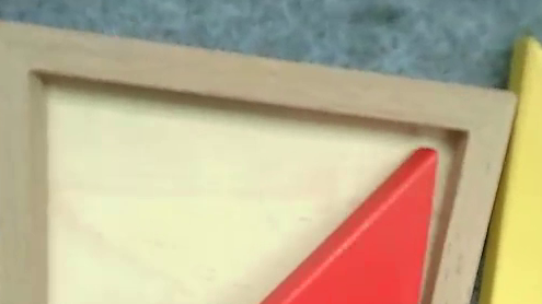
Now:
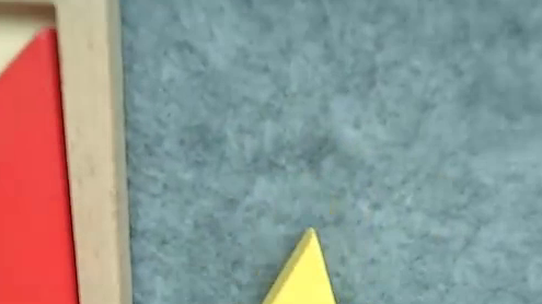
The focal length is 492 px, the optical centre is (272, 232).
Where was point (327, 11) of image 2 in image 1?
out of view
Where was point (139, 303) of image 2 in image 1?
out of view
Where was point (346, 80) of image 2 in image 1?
out of view
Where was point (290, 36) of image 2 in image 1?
out of view
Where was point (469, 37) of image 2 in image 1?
out of view
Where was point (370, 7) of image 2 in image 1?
out of view
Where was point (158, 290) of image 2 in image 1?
out of view
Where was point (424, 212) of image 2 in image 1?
out of view
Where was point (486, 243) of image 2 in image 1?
out of view
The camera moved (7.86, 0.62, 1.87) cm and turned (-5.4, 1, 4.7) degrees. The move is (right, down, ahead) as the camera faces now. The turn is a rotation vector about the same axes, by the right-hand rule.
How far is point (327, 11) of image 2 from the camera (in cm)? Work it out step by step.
In image 1: out of view, so can't triangulate
Estimated depth ≈ 10.0 cm
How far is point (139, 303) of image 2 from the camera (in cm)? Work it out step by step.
In image 1: out of view, so can't triangulate
Estimated depth ≈ 12.2 cm
